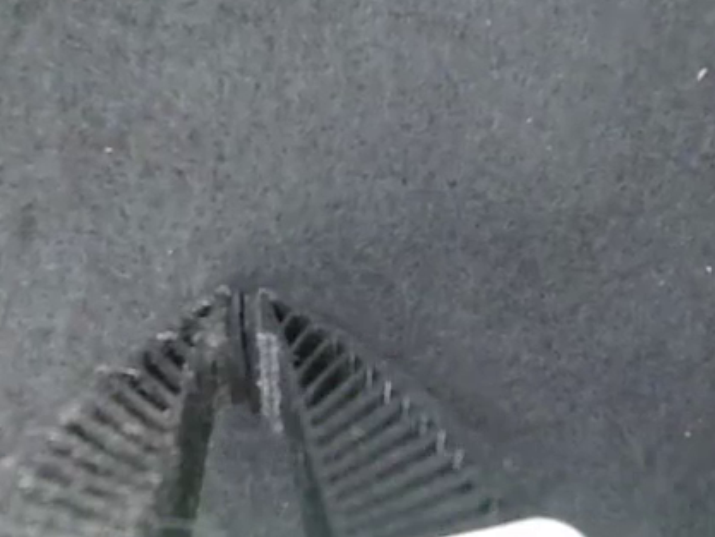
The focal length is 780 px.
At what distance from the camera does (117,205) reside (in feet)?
0.395

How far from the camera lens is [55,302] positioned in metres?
0.123

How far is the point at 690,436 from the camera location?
137 mm

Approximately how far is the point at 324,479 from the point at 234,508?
0.154ft

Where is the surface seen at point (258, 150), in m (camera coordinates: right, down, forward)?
(-0.016, -0.019, 0.121)

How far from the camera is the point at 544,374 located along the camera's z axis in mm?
133

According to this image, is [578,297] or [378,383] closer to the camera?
[378,383]

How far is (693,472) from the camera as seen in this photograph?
0.139 metres

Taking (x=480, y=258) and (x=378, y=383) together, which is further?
(x=480, y=258)

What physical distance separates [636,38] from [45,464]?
10.4 cm

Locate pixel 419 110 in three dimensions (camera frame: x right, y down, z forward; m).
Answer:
(0.010, -0.025, 0.122)

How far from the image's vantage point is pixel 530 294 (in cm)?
13.0

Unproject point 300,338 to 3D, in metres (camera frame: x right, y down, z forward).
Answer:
(-0.008, 0.010, 0.113)

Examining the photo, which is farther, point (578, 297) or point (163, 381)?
point (578, 297)

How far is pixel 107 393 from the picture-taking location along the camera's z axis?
100 mm

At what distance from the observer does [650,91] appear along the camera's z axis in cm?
12.5

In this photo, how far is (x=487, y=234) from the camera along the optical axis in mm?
127

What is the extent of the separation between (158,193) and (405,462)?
2.26 inches

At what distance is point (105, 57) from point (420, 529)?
8.1 cm

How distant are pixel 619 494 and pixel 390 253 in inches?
2.25
